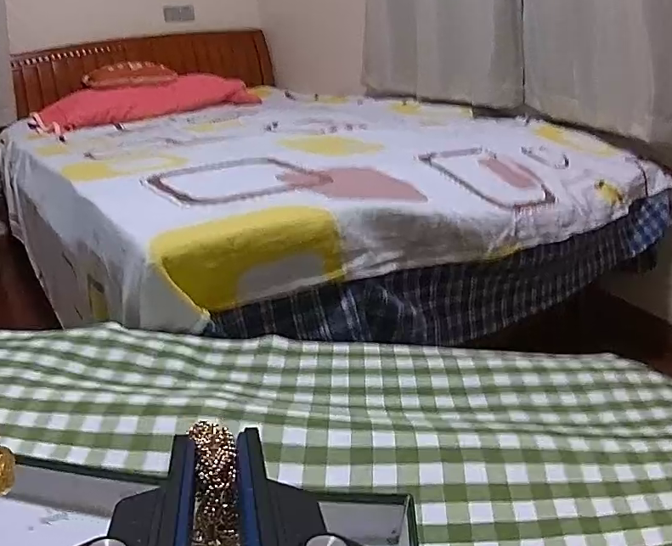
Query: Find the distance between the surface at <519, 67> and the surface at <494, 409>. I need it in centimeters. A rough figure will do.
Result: 153 centimeters
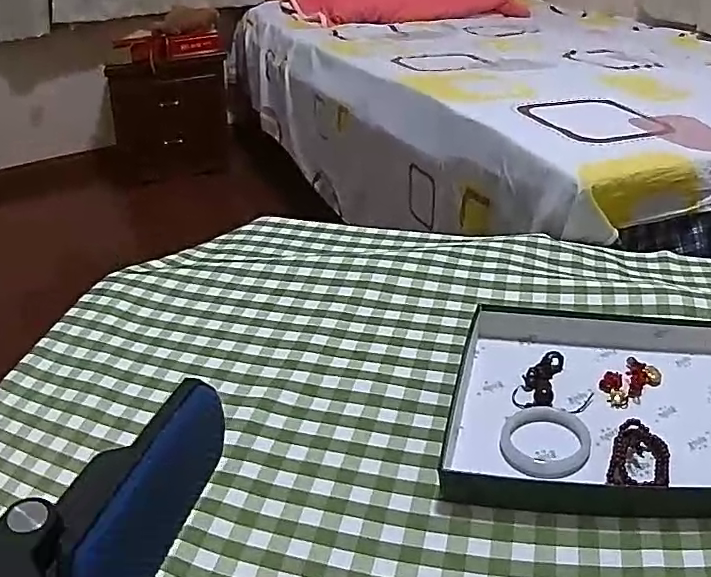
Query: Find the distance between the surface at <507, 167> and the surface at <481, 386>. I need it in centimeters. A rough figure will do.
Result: 45 centimeters
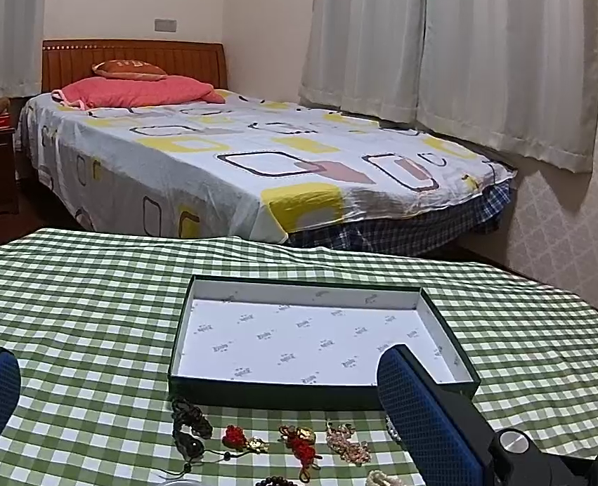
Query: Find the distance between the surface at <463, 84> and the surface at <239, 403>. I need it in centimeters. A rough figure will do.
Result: 184 centimeters
